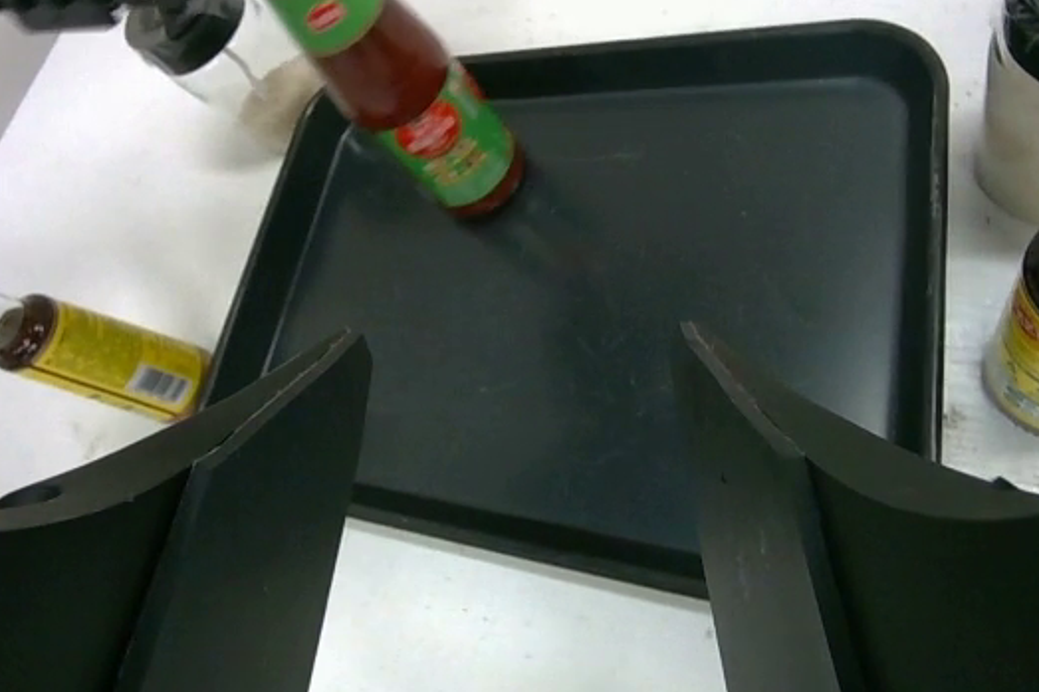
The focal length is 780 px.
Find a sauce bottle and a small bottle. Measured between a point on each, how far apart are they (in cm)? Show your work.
Sauce bottle: at (393, 78), depth ≈ 31.7 cm
Small bottle: at (112, 361), depth ≈ 37.1 cm
Difference across the image ≈ 19.2 cm
Depth difference = 37.1 - 31.7 = 5.4 cm
Distance = √(difference across the image² + depth difference²) = √(19.2² + 5.4²) = 19.9 cm
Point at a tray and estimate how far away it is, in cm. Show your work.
Pixel: (742, 183)
Edge pixels: (572, 565), (581, 48)
Apparent size = √((581 - 572)² + (565 - 48)²) = 517 px
Actual size ≈ 23.9 cm
Distance = focal length · actual size / apparent size = 780 · 23.9 / 517 = 36.1 cm
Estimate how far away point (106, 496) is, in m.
0.07
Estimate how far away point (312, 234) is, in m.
0.45
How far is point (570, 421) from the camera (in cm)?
33.6
